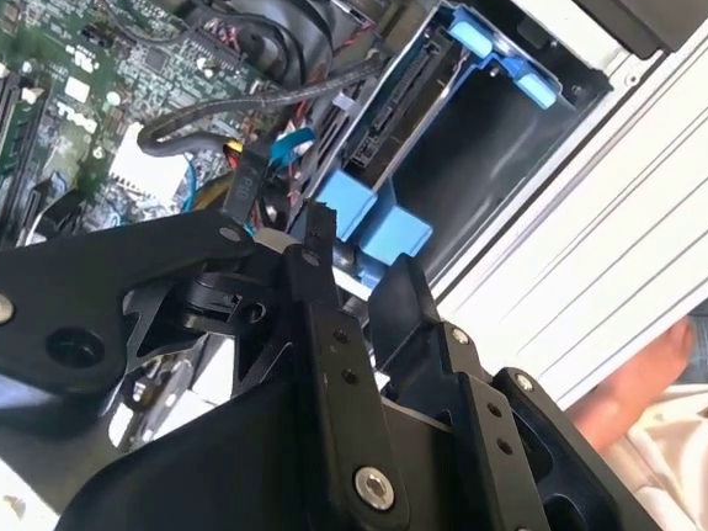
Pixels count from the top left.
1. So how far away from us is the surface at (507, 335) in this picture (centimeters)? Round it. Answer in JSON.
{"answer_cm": 44}
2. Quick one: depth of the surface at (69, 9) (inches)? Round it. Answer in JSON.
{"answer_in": 11}
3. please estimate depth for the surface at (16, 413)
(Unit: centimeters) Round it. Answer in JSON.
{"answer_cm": 6}
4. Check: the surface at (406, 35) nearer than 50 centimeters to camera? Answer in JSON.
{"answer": true}
